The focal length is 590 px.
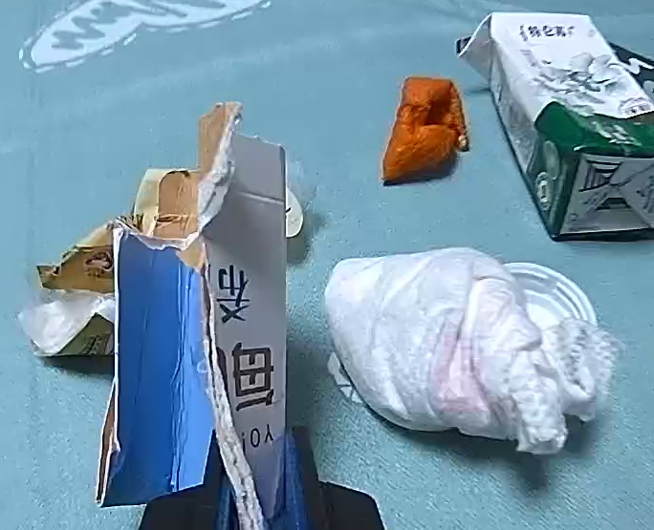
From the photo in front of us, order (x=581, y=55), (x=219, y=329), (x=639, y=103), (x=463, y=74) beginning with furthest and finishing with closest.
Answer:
(x=463, y=74), (x=581, y=55), (x=639, y=103), (x=219, y=329)

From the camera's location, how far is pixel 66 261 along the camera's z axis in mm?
154

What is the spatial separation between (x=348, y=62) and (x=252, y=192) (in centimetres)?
19.5

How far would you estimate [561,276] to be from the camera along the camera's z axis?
0.566 ft

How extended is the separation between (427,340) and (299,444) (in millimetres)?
42

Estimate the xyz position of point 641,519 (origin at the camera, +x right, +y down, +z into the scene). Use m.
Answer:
(0.086, 0.065, 0.130)

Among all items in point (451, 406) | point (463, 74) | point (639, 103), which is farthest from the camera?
point (463, 74)

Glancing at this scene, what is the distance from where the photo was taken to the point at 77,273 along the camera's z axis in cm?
15.3

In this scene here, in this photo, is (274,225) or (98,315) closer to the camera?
(274,225)

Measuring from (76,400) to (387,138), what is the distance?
0.510 ft

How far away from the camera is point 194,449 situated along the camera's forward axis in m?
0.11

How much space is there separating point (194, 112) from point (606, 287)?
186mm

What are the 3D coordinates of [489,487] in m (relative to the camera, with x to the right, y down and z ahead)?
(0.043, 0.056, 0.140)

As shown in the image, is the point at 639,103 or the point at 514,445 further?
the point at 639,103

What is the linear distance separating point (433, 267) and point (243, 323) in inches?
2.36

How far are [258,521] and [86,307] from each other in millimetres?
85

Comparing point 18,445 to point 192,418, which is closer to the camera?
point 192,418

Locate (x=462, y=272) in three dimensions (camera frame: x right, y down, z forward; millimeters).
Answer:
(33, 2, 142)

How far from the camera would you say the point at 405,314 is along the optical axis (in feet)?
0.47

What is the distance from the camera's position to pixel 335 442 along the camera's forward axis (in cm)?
14.9

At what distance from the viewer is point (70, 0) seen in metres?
0.37

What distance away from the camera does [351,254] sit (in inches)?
7.69

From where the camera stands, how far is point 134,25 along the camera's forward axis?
1.076 feet
